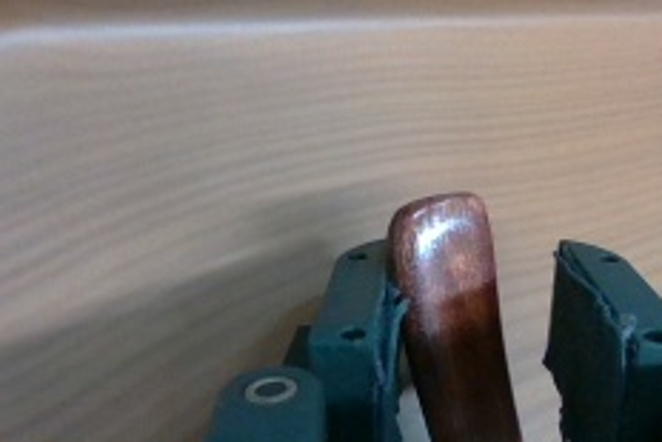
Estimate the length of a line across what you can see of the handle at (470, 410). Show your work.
Actual size ≈ 1.4 cm
Edge pixels: (425, 419), (512, 402)
Apparent size = √((512 − 425)² + (419 − 402)²) = 89 px
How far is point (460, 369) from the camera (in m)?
0.088
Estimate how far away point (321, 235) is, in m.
0.110
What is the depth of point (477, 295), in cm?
8.9
